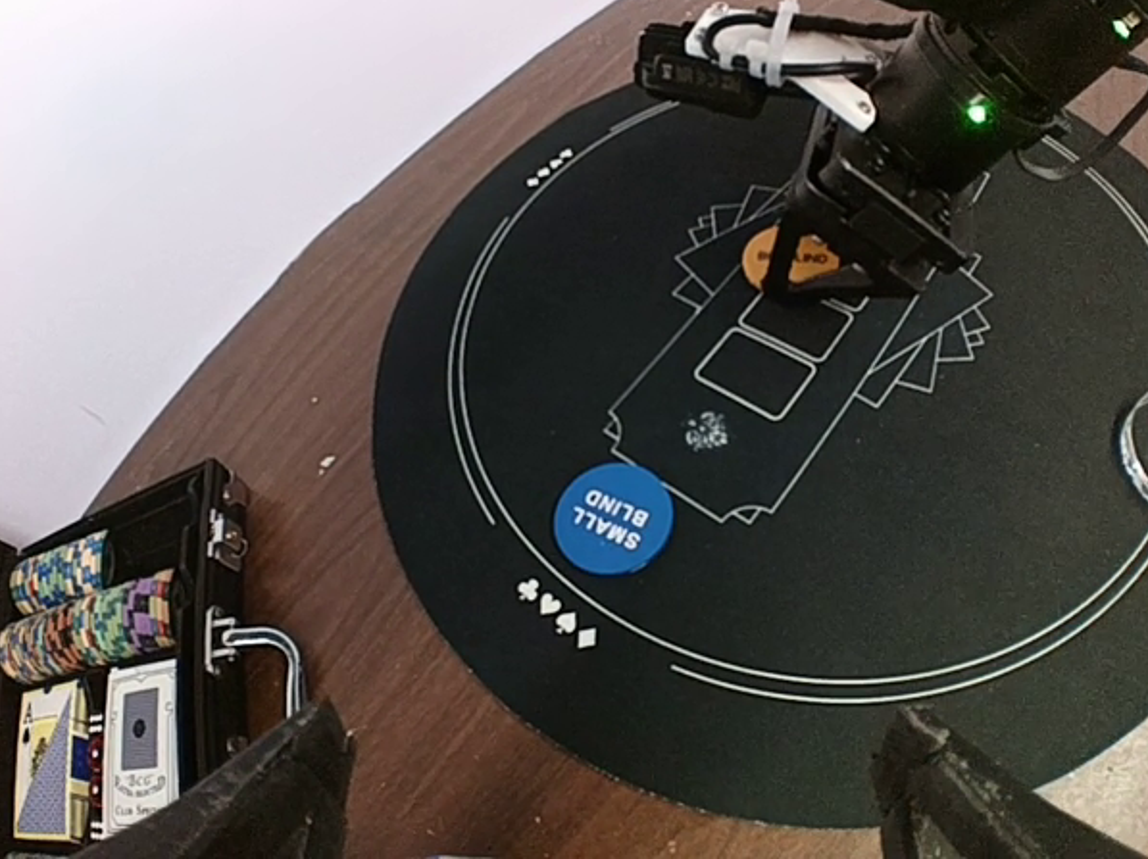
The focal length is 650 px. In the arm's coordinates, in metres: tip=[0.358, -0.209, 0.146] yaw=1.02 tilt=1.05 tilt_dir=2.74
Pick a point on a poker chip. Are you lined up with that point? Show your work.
Poker chip: at (70, 571)
Where the gripper would land, going straight down: (708, 782)
Error right in the image ≈ -0.346 m
Error up in the image ≈ 0.075 m
Image right, in the arm's axes = (cos(yaw), sin(yaw)) = (cos(1.02), sin(1.02)) = (0.523, 0.852)
Image up, in the arm's axes = (-sin(yaw), cos(yaw)) = (-0.852, 0.523)
Move = error right * image right + error up * image up = -0.346 * (0.523, 0.852) + 0.075 * (-0.852, 0.523) = (-0.245, -0.256) m
New position = tip + move = (0.358, -0.209) + (-0.245, -0.256) = (0.113, -0.465) m
Length of the move = sqrt((-0.245)^2 + (-0.256)^2) = 0.354 m
Lined up (within 0.02 m)? 0.354 >= 0.02, so no
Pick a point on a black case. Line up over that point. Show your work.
Black case: at (206, 508)
Where the gripper would land, going straight down: (708, 782)
Error right in the image ≈ -0.233 m
Error up in the image ≈ 0.112 m
Image right, in the arm's axes = (cos(yaw), sin(yaw)) = (cos(1.02), sin(1.02)) = (0.523, 0.852)
Image up, in the arm's axes = (-sin(yaw), cos(yaw)) = (-0.852, 0.523)
Move = error right * image right + error up * image up = -0.233 * (0.523, 0.852) + 0.112 * (-0.852, 0.523) = (-0.217, -0.140) m
New position = tip + move = (0.358, -0.209) + (-0.217, -0.140) = (0.141, -0.349) m
Length of the move = sqrt((-0.217)^2 + (-0.140)^2) = 0.258 m
Lined up before moving (within 0.02 m)? 0.258 >= 0.02, so no
